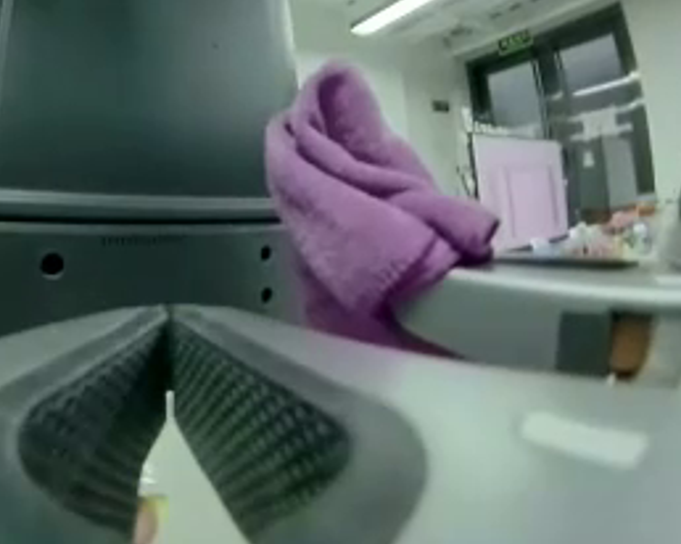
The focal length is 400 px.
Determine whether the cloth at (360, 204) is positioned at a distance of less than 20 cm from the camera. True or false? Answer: True
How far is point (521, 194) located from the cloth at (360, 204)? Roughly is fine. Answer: I get 128 cm.
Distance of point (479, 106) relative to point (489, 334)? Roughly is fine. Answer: They're about 472 cm apart.
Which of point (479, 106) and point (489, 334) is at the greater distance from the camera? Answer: I'd go with point (479, 106).
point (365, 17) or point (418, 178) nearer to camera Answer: It's point (418, 178).
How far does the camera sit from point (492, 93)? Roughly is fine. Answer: 414 cm or so.
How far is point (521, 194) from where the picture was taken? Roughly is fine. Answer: I'd estimate 129 cm.
